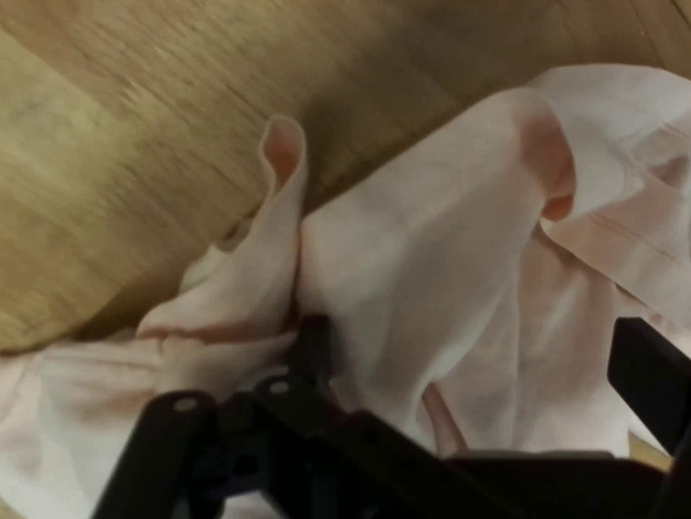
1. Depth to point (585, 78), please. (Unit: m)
0.166 m from the camera.
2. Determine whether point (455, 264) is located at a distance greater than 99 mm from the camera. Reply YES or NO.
YES
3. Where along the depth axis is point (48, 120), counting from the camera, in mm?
Close to 168 mm.
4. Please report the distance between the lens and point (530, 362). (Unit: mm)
Maybe 179 mm.
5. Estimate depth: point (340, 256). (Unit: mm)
152 mm, roughly.
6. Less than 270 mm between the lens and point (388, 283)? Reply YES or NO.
YES
